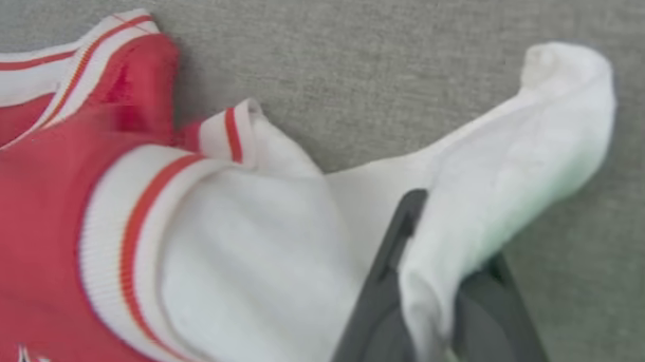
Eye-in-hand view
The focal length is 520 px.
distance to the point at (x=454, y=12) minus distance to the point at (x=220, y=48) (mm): -35
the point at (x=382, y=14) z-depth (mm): 152
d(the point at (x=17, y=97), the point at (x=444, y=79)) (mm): 164
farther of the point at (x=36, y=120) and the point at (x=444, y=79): point at (x=36, y=120)
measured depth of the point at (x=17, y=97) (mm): 216
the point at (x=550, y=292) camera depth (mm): 115
